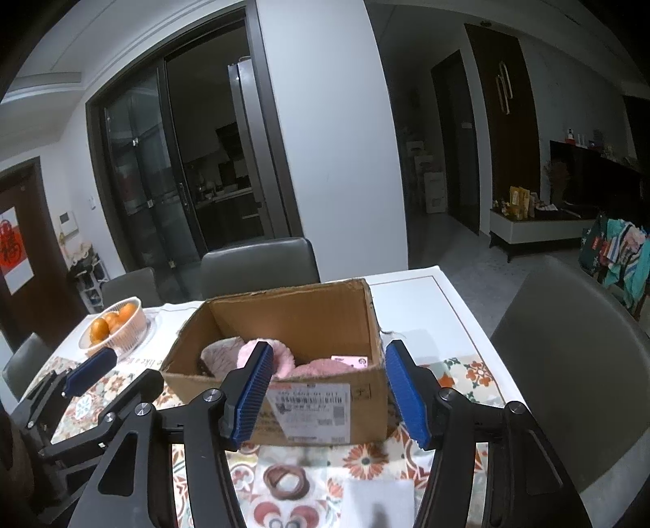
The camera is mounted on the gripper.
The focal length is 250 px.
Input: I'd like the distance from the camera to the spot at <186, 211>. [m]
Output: 1.42 metres
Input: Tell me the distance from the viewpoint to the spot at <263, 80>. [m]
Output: 0.98 metres
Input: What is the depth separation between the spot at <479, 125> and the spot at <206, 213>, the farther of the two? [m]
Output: 1.43 metres
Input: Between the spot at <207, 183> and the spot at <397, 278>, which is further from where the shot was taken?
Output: the spot at <207, 183>
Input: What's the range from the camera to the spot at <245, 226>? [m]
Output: 3.33 metres
